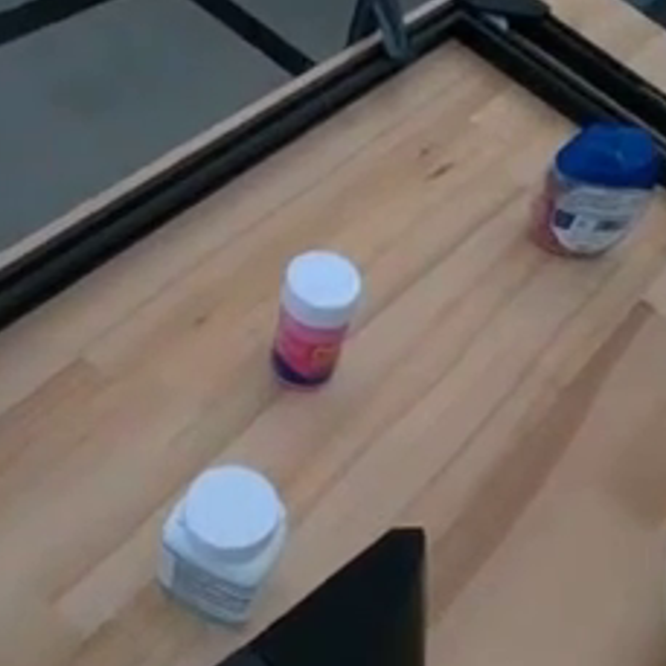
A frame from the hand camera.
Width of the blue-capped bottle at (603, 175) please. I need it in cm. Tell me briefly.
Measured across, the blue-capped bottle at (603, 175) comes to 6.5 centimetres.
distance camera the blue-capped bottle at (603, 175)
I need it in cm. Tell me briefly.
From the lens, the blue-capped bottle at (603, 175) is about 59.9 centimetres away.
